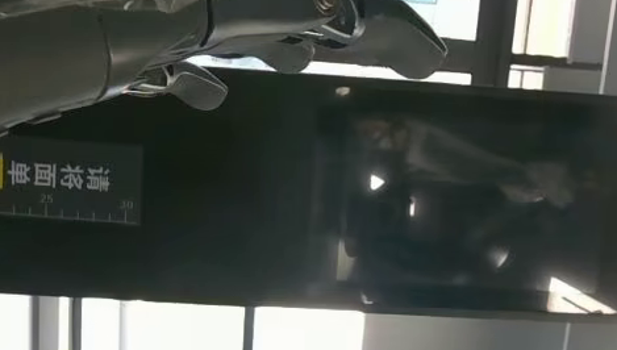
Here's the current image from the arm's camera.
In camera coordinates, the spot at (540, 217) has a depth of 34.6 centimetres.
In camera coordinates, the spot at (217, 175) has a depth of 33.9 centimetres.
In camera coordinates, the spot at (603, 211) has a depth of 34.7 centimetres.
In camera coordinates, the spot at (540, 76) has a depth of 234.5 centimetres.
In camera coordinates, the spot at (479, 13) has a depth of 231.6 centimetres.
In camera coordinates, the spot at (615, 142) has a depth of 34.4 centimetres.
